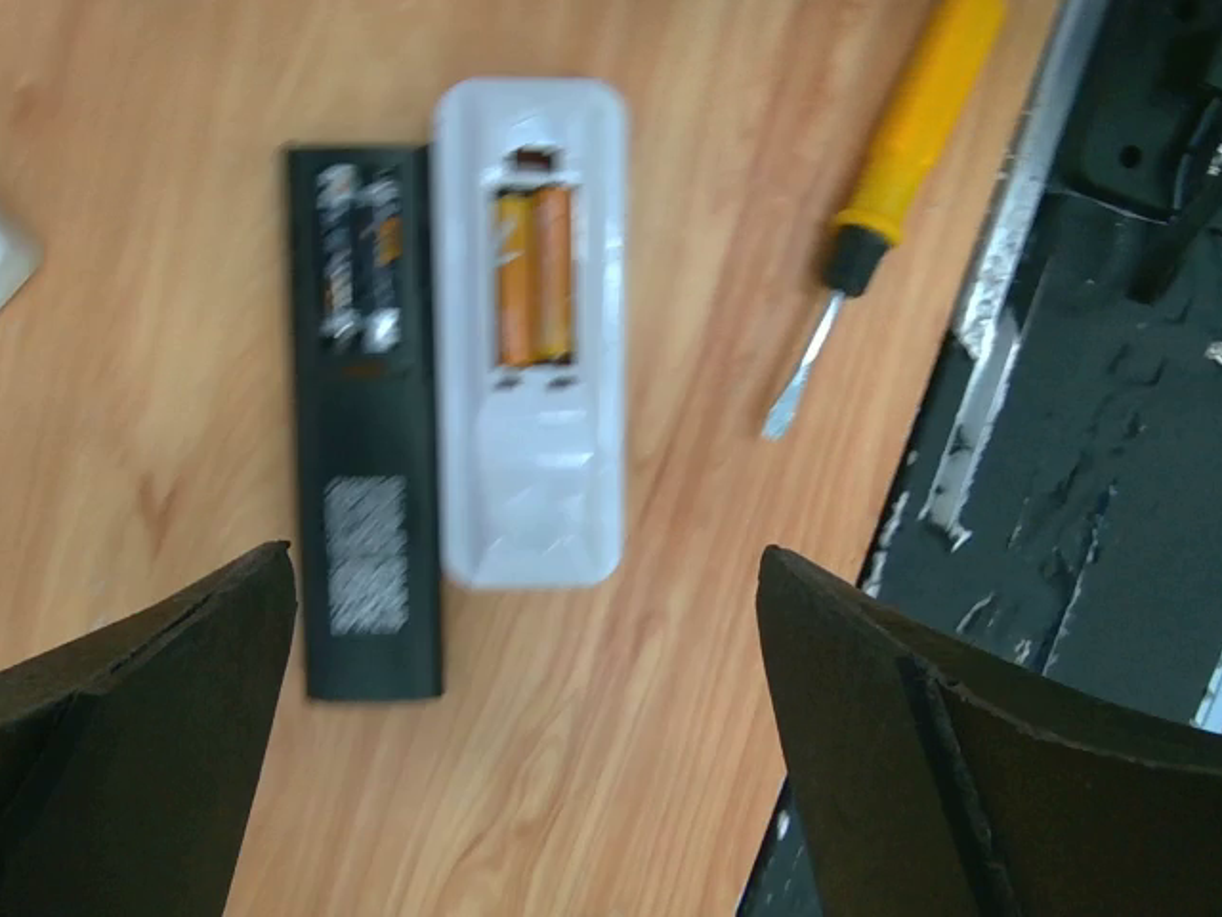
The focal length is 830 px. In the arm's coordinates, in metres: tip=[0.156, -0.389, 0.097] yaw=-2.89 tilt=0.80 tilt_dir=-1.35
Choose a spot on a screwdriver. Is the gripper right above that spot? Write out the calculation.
Screwdriver: at (936, 115)
Spot straight below the gripper: (516, 509)
Gap right in the image ≈ 0.111 m
Gap up in the image ≈ 0.105 m
Image right, in the arm's axes = (cos(yaw), sin(yaw)) = (cos(-2.89), sin(-2.89)) = (-0.969, -0.249)
Image up, in the arm's axes = (-sin(yaw), cos(yaw)) = (0.249, -0.969)
Move = gap right × image right + gap up × image up = 0.111 × (-0.969, -0.249) + 0.105 × (0.249, -0.969) = (-0.081, -0.129) m
New position = tip + move = (0.156, -0.389) + (-0.081, -0.129) = (0.075, -0.518) m
Distance to move = √((-0.081)² + (-0.129)²) = 0.152 m
Lined up (within 0.02 m)? 0.152 ≥ 0.02, so no
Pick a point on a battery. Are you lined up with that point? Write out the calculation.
Battery: at (554, 199)
Spot straight below the gripper: (516, 509)
Gap right in the image ≈ 0.009 m
Gap up in the image ≈ 0.078 m
Image right, in the arm's axes = (cos(yaw), sin(yaw)) = (cos(-2.89), sin(-2.89)) = (-0.969, -0.249)
Image up, in the arm's axes = (-sin(yaw), cos(yaw)) = (0.249, -0.969)
Move = gap right × image right + gap up × image up = 0.009 × (-0.969, -0.249) + 0.078 × (0.249, -0.969) = (0.011, -0.078) m
New position = tip + move = (0.156, -0.389) + (0.011, -0.078) = (0.167, -0.467) m
Distance to move = √(0.011² + (-0.078)²) = 0.079 m
Lined up (within 0.02 m)? 0.079 ≥ 0.02, so no
